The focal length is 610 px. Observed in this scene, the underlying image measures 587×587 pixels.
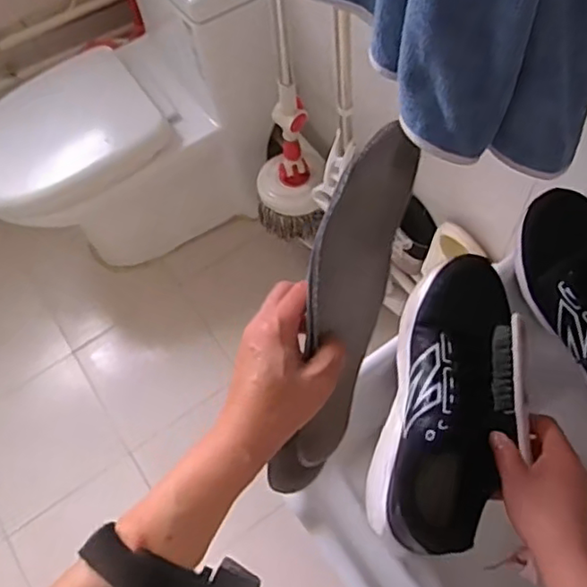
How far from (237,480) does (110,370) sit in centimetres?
133.4

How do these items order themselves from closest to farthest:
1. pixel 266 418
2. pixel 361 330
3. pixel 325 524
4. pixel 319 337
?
pixel 266 418 < pixel 319 337 < pixel 361 330 < pixel 325 524

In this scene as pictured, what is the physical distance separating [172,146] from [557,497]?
1.14 metres

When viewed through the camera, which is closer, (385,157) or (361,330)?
(385,157)

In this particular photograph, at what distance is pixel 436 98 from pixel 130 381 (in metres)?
1.44

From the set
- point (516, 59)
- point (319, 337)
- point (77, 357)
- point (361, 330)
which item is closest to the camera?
point (516, 59)

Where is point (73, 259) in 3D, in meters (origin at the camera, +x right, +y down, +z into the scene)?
(-0.619, -0.096, 1.788)

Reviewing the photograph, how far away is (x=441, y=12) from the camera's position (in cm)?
33.2

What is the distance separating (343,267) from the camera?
17.84 inches

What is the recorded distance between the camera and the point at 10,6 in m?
1.69

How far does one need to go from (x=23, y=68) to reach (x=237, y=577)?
179.1 centimetres

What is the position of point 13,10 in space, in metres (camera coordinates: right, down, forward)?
(-0.751, -0.766, 1.700)

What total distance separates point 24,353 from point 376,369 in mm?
1372

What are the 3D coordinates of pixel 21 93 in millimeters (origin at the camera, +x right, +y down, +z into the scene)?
(-611, -453, 1427)

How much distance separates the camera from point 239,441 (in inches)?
15.27

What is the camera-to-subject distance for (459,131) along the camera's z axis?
37.5 cm

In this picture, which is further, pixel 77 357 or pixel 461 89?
pixel 77 357

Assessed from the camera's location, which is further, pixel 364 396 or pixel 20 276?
pixel 20 276

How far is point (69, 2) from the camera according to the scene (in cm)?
176.5

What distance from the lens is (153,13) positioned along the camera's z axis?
1.53 metres

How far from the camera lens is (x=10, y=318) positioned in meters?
1.79

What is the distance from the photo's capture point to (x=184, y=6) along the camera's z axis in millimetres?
1136

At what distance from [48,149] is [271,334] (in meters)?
1.27
